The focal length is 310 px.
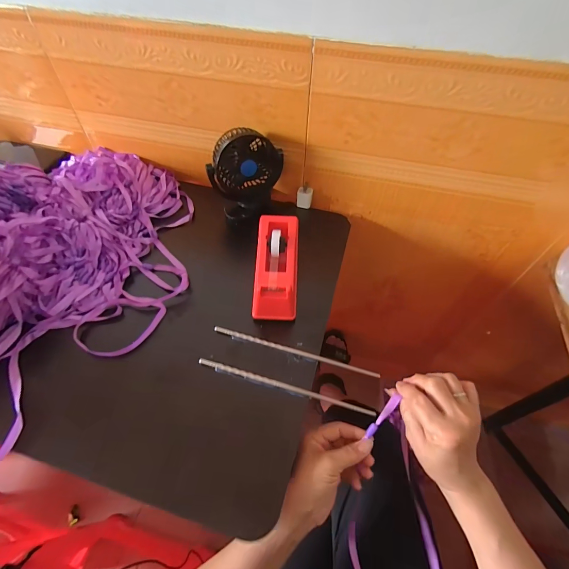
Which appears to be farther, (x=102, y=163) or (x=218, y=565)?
(x=102, y=163)

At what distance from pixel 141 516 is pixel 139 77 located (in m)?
1.138

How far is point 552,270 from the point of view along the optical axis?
0.529 meters

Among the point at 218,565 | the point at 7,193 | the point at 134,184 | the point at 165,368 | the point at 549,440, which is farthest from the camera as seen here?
the point at 549,440

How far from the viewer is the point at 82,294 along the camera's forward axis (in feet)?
1.485

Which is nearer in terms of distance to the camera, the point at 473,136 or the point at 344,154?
the point at 473,136

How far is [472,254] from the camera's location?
62.3 cm

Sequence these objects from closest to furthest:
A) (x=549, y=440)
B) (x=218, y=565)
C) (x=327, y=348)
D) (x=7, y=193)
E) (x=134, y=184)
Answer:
(x=218, y=565) < (x=7, y=193) < (x=134, y=184) < (x=327, y=348) < (x=549, y=440)

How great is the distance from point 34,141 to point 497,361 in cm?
135.4

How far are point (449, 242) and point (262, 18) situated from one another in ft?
2.622

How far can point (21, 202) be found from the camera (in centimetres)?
50.3

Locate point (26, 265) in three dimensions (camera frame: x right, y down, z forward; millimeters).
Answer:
(-358, -27, 431)

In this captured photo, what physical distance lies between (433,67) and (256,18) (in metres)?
0.690

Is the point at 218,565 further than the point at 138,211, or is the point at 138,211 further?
the point at 138,211

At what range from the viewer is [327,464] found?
340 mm

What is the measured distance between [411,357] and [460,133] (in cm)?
69.4

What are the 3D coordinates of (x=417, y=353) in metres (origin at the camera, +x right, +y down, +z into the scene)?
(0.406, 0.209, 0.948)

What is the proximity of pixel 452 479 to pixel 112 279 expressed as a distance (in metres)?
0.507

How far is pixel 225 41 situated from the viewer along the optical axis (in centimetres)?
44.3

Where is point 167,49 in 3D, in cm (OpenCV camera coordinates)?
(-17.7, -35.5, 47.0)

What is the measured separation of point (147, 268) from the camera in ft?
1.626

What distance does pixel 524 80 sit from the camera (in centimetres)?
39.2

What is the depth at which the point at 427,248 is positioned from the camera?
0.648m
